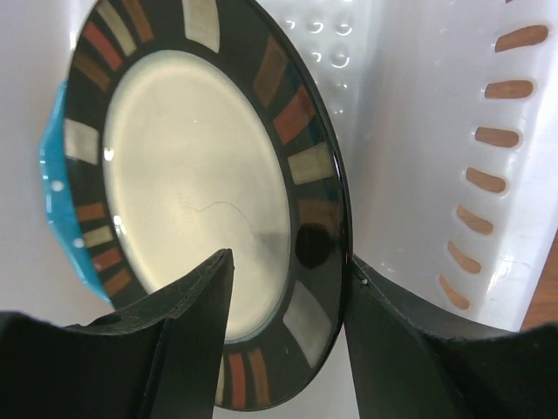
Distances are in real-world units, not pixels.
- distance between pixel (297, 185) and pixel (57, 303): 217 mm
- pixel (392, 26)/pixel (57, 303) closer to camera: Pixel (392, 26)
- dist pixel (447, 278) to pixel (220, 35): 124 mm
